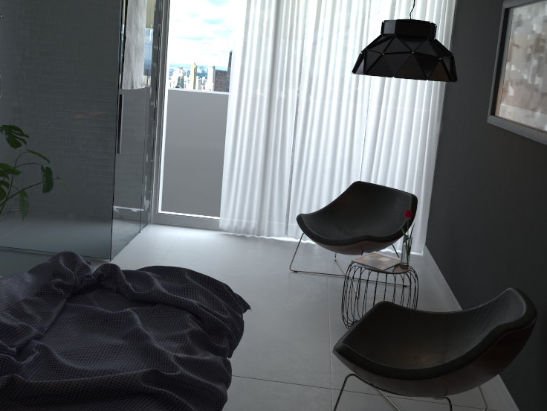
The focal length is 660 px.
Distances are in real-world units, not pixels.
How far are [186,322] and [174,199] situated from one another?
3.63m

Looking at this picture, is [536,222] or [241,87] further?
[241,87]

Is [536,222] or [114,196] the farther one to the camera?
[114,196]

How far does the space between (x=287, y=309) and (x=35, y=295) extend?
1979mm

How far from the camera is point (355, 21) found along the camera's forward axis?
554cm

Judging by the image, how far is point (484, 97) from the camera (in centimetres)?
431

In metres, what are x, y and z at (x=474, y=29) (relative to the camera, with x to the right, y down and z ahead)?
(1.45, -1.27, 4.76)

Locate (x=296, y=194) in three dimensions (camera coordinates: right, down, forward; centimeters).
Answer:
(20, -10, 588)

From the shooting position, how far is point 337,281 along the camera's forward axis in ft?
16.5

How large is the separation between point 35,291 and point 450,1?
4.18 meters

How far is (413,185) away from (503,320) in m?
2.89

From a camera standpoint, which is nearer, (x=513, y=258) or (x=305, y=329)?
(x=513, y=258)

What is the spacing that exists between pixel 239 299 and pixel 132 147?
244 cm

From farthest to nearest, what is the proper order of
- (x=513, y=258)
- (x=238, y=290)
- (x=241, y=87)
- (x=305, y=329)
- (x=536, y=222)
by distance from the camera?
(x=241, y=87) > (x=238, y=290) > (x=305, y=329) > (x=513, y=258) > (x=536, y=222)

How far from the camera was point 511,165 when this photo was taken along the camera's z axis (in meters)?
3.62

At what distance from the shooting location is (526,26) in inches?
139

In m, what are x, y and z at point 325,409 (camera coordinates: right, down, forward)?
(0.24, 0.97, 3.21)

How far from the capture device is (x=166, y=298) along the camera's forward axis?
8.91ft

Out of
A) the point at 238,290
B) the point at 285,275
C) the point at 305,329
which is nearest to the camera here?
the point at 305,329

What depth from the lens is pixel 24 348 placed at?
2.39 metres

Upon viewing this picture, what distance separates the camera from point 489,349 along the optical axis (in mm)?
2566

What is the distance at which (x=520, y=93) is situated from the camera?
3.55 metres

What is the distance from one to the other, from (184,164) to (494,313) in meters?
3.57
